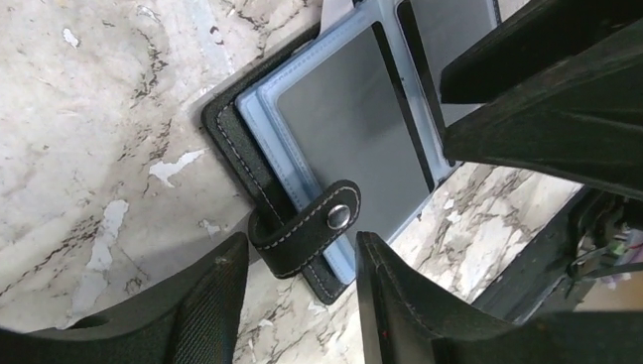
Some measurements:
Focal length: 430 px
Tell me how far into the scene the stud near (339, 214) sits, measured from the camera. I need it in centimetres. Leave out the unit.
14.9
I'm wondering how far the spot at pixel (31, 151) is from the stud near (339, 214). I need it in centimetres. Leave out the unit.
9.2
Of the two, the spot at pixel (330, 203) and the spot at pixel (47, 40), which one is farther back?
spot at pixel (330, 203)
Between the spot at pixel (440, 225) and the spot at pixel (268, 43), how far is it, in centimetres? Leave out the unit.
14.0
